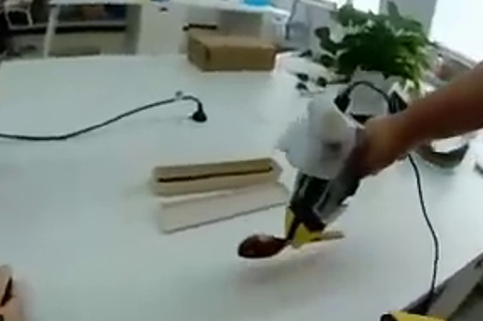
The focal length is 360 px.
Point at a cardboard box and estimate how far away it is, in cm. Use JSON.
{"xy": [211, 51], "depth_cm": 118.5}
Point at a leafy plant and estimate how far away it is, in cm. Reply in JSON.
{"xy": [384, 43], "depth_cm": 103.0}
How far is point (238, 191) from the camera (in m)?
0.616
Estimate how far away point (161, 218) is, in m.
0.532
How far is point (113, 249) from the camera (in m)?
0.463
